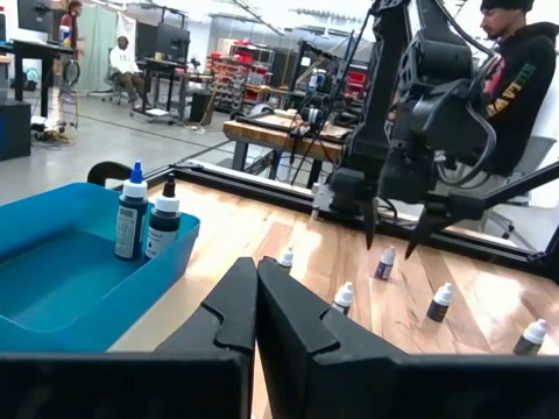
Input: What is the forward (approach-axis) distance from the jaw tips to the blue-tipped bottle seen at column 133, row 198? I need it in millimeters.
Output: approximately 316 millimeters
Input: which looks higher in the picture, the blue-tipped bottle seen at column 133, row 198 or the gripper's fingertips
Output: the blue-tipped bottle seen at column 133, row 198
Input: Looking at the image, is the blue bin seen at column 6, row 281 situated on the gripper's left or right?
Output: left
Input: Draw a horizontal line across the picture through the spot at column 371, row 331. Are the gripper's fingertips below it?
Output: no
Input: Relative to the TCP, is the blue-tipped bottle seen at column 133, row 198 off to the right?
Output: no
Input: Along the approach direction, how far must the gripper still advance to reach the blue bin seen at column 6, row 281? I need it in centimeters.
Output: approximately 24.2 centimeters
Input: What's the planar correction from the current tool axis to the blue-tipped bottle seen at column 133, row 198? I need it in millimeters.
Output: left 117 millimeters, down 77 millimeters
